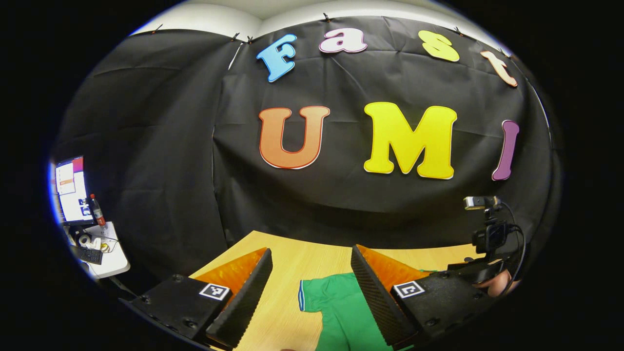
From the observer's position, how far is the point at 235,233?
72.3 cm

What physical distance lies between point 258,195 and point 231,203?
0.178 m

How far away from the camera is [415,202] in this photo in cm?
45.5

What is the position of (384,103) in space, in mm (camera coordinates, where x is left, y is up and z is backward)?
(-250, 286, -433)

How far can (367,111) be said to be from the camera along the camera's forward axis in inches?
18.25

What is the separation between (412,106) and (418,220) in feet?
1.553

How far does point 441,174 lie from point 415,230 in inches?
10.55

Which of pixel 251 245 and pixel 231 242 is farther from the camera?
pixel 231 242

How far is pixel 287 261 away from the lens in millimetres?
399

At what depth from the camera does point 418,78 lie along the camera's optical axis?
35.5cm

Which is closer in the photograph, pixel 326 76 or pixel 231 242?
pixel 326 76

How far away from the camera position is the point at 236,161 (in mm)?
636

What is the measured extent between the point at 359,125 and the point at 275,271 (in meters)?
0.584

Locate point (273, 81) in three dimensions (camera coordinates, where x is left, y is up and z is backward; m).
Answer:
(0.173, 0.487, -0.553)

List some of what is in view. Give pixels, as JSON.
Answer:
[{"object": "side desk", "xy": [107, 256]}, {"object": "monitor", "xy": [71, 189]}]

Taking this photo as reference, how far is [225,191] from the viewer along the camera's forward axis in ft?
2.197

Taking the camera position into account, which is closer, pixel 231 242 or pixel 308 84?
pixel 308 84

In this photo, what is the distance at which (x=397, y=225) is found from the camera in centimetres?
50.1
